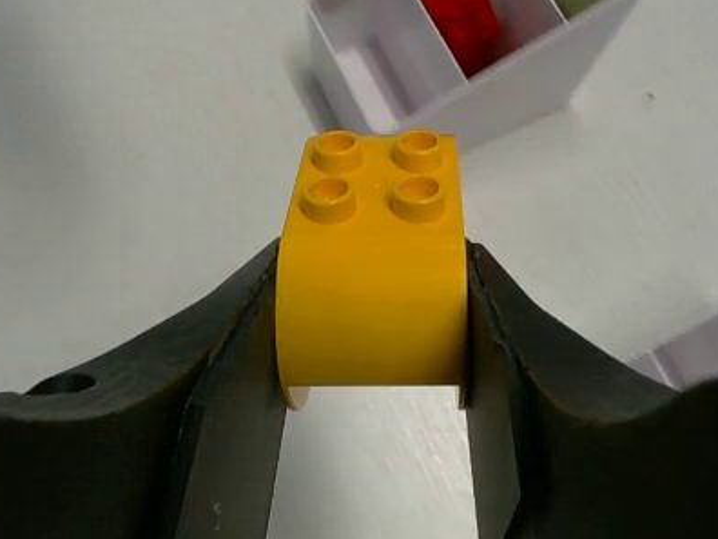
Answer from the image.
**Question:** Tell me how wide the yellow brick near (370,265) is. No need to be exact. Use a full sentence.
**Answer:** The yellow brick near (370,265) is roughly 3 centimetres across.

